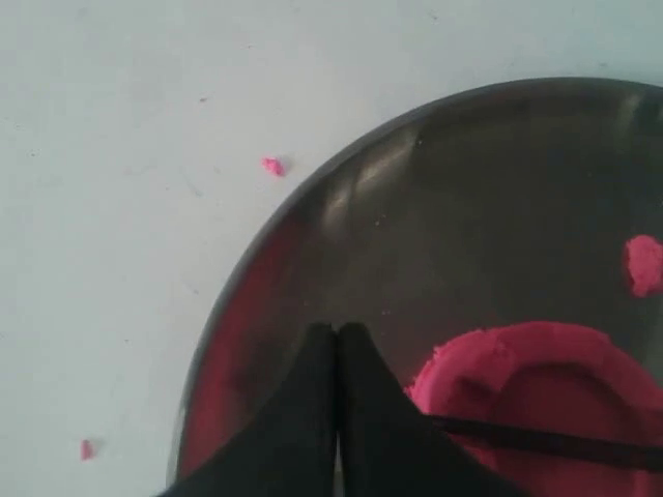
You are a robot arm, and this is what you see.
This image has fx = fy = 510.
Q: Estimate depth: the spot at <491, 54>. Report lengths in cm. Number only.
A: 21.5
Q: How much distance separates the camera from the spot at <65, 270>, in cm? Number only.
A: 18.1
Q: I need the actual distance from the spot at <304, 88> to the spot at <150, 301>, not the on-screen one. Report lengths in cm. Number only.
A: 10.2
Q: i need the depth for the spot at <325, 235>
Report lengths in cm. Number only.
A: 18.0
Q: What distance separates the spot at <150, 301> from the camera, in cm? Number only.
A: 17.7
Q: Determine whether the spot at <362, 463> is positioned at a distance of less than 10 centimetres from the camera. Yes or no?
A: yes
